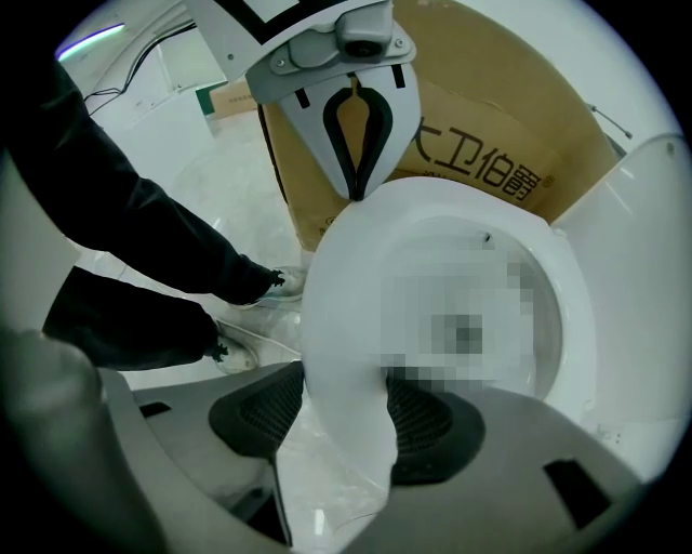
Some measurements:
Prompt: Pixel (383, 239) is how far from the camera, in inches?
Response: Around 5.2 inches.

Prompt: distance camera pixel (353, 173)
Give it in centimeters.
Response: 12.8 centimeters or so.

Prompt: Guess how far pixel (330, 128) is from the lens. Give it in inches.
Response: That's 3.8 inches.

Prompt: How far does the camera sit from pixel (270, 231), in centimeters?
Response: It's roughly 63.0 centimeters from the lens.

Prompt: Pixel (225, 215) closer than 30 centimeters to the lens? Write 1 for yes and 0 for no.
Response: 0

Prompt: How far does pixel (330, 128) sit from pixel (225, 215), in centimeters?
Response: Just about 83.3 centimeters.

